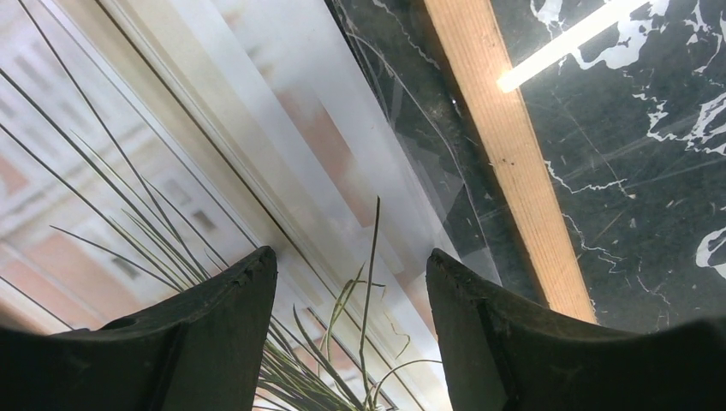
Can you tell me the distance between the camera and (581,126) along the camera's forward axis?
13.0cm

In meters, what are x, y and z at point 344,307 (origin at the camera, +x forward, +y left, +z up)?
(0.164, 0.005, -0.044)

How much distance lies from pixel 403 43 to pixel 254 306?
0.308 ft

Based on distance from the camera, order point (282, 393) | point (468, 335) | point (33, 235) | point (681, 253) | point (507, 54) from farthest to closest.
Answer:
1. point (282, 393)
2. point (681, 253)
3. point (33, 235)
4. point (507, 54)
5. point (468, 335)

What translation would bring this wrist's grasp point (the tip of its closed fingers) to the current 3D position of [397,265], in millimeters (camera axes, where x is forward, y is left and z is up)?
(4, -19, -5)

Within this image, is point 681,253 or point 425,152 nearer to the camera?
point 425,152

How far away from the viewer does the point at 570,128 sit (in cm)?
13.0

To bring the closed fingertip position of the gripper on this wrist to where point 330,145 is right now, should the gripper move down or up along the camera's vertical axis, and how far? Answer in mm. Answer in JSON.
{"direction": "up", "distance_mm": 39}

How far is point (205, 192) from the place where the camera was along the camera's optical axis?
0.133 m

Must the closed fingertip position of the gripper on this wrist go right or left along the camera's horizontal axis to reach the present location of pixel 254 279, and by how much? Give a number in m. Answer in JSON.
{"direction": "left", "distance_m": 0.029}

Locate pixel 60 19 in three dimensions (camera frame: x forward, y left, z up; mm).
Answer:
(104, 84, 54)

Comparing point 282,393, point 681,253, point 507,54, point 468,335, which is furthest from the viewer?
point 282,393

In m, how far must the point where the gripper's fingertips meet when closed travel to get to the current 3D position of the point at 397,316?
0.042

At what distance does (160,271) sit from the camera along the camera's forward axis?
0.150m

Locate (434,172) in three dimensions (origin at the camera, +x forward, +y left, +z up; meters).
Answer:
(0.136, -0.029, 0.013)

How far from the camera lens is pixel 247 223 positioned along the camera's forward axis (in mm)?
140

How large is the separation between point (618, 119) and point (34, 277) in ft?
0.764

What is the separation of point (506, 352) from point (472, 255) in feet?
0.287

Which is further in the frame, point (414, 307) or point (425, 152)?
point (414, 307)

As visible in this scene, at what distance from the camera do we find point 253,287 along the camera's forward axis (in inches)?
4.55

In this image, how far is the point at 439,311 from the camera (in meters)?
0.126

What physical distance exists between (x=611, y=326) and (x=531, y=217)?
0.288ft

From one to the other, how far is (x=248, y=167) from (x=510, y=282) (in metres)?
0.122

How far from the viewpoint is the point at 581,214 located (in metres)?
0.149

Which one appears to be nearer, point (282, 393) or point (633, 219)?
point (633, 219)

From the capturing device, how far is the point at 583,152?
5.32 inches

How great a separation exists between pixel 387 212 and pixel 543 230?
0.067 metres
